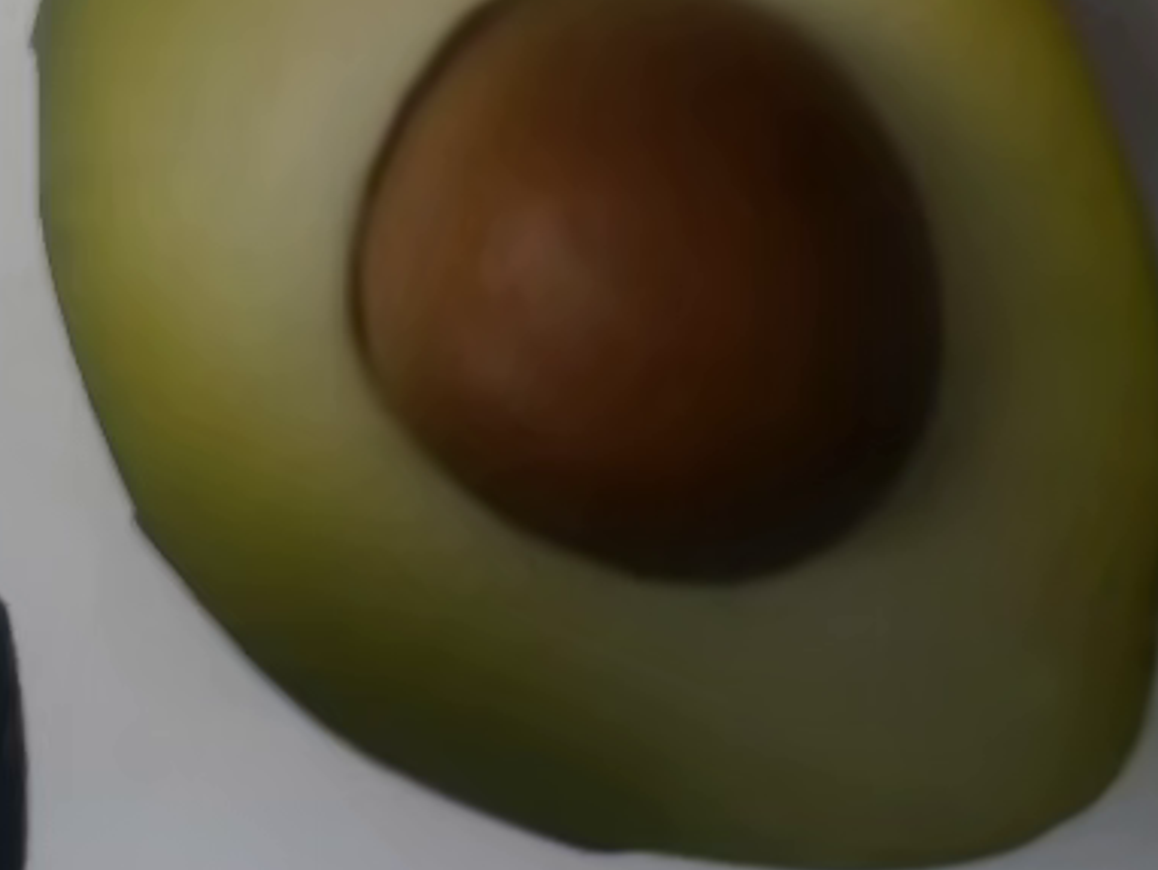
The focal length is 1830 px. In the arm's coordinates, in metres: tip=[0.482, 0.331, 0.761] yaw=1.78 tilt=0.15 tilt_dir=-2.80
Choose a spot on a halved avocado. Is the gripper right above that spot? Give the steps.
Halved avocado: pixel (910, 692)
Spot straight below the gripper: (605, 627)
Offset right in the picture ≈ 0.020 m
Offset up in the picture ≈ -0.005 m
Picture right, in the arm's axes = (cos(yaw), sin(yaw)) = (cos(1.78), sin(1.78)) = (-0.208, 0.978)
Picture up, in the arm's axes = (-sin(yaw), cos(yaw)) = (-0.978, -0.208)
Move = offset right × picture right + offset up × picture up = 0.020 × (-0.208, 0.978) + (-0.005) × (-0.978, -0.208) = (0.001, 0.021) m
Target = tip + move = (0.482, 0.331) + (0.001, 0.021) = (0.483, 0.352) m
Length of the move = √(0.001² + 0.021²) = 0.021 m
Lined up (within 0.02 m)? 0.021 ≥ 0.02, so no
